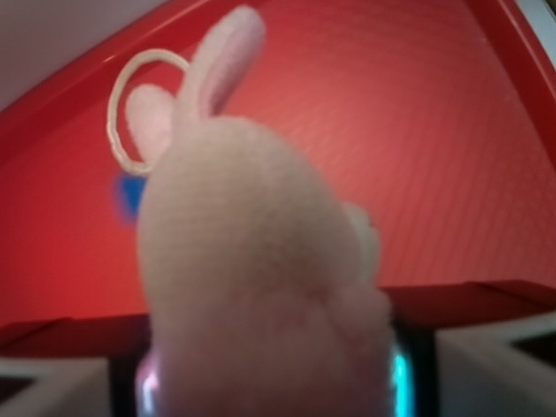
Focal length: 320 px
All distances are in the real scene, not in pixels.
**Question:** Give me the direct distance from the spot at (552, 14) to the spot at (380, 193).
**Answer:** 15.4 cm

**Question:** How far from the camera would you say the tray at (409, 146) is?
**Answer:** 17.7 cm

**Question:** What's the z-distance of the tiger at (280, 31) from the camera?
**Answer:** Can't see any tiger

